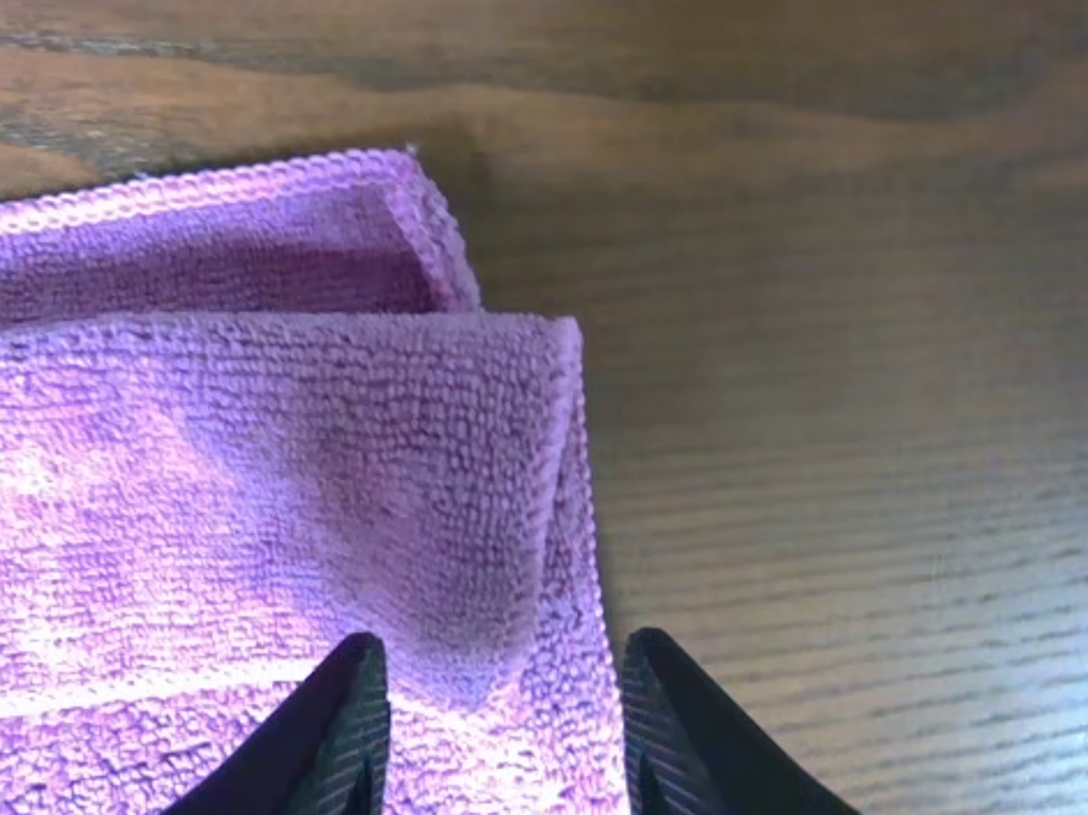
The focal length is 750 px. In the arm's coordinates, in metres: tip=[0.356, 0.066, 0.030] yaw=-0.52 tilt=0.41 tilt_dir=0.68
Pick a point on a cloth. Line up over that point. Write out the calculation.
Cloth: pixel (172, 439)
Going straight down, the gripper lands at: (488, 668)
Error right in the picture ~ -0.044 m
Error up in the picture ~ 0.030 m
Picture right, in the arm's axes = (cos(yaw), sin(yaw)) = (cos(-0.52), sin(-0.52)) = (0.868, -0.497)
Picture up, in the arm's axes = (-sin(yaw), cos(yaw)) = (0.497, 0.868)
Move = error right * picture right + error up * picture up = -0.044 * (0.868, -0.497) + 0.030 * (0.497, 0.868) = (-0.023, 0.048) m
Target = tip + move = (0.356, 0.066) + (-0.023, 0.048) = (0.333, 0.114) m
Distance to move = sqrt((-0.023)**2 + 0.048**2) = 0.053 m
Lined up to begin with (within 0.02 m)? 0.053 >= 0.02, so no
